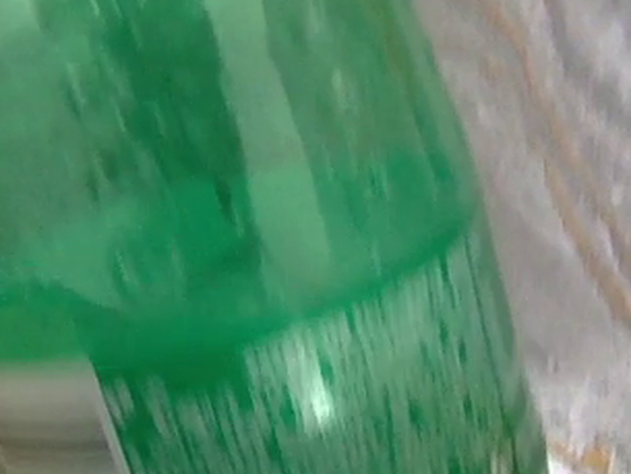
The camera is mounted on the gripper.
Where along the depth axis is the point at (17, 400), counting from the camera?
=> 6.5 cm
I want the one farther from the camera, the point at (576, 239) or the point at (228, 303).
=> The point at (576, 239)
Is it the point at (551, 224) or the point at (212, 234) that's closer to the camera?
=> The point at (212, 234)
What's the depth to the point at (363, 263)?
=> 6.8 cm
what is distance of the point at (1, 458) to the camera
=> 6.8 cm
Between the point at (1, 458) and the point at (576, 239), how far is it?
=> 10.0 cm
